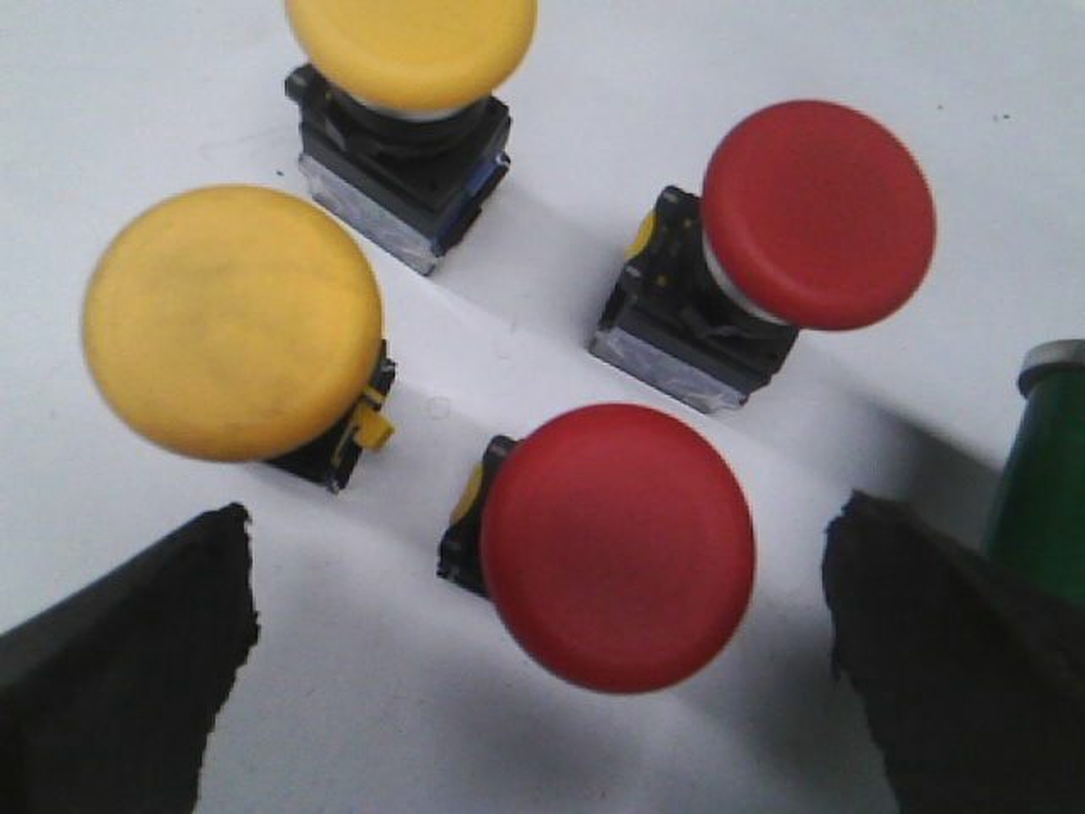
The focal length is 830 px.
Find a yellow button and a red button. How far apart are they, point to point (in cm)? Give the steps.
Yellow button: at (231, 317), depth ≈ 11.1 cm
Red button: at (619, 529), depth ≈ 11.2 cm
Gap across the image ≈ 5.9 cm
Depth gap = 11.2 - 11.1 = 0.1 cm
Distance = √(gap across the image² + depth gap²) = √(5.9² + 0.1²) = 5.9 cm
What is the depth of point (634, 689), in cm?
11.0
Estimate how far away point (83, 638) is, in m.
0.071
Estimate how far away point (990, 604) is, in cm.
7.7
